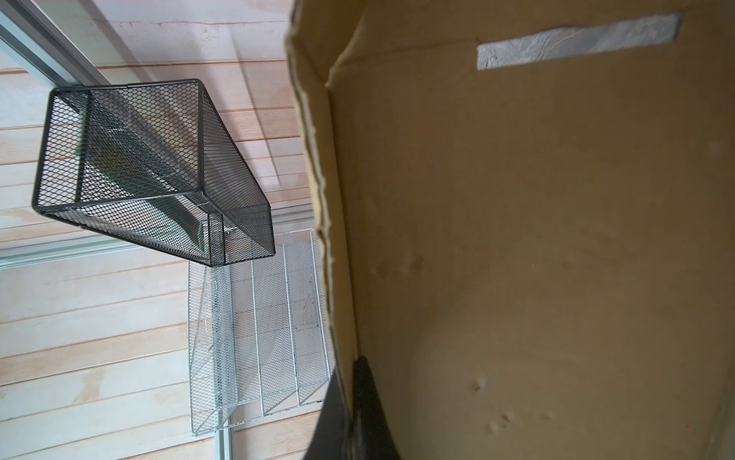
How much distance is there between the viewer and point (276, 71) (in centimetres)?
31.2

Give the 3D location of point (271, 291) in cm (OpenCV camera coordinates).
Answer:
(-19.4, 15.3, 63.7)

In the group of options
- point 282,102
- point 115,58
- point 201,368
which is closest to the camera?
point 115,58

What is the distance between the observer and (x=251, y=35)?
26.8 centimetres

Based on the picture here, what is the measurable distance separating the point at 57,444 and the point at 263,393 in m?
0.435

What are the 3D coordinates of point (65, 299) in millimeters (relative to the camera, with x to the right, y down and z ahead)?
(-668, 162, 603)

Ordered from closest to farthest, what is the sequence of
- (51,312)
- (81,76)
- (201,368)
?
(81,76), (201,368), (51,312)

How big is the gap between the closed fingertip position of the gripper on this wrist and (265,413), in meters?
0.615

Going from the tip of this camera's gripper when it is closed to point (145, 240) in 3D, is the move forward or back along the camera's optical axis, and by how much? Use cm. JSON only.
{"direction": "forward", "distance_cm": 22.3}

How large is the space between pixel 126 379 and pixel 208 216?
17.04 inches

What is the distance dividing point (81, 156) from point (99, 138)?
0.025 metres

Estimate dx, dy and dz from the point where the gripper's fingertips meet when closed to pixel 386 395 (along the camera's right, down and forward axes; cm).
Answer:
(1.9, 2.8, 3.2)

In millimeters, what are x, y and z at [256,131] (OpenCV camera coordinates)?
(-146, -138, 404)

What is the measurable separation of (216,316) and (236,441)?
10.34 inches

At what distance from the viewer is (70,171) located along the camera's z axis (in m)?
0.217

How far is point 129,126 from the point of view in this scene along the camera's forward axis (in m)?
0.254

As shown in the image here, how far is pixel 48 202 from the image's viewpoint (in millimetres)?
209

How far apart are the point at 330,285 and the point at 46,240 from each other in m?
0.862

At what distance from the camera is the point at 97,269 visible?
624mm

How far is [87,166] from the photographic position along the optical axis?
0.738ft

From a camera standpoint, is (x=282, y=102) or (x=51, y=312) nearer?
(x=282, y=102)

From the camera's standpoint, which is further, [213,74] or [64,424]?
[64,424]

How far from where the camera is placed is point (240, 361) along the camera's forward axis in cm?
59.3

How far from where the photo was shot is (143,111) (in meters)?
0.245

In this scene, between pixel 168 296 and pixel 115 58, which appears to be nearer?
pixel 115 58

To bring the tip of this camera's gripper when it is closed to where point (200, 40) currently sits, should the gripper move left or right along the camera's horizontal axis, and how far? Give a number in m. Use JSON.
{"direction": "left", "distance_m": 0.152}

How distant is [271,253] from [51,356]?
55.6 centimetres
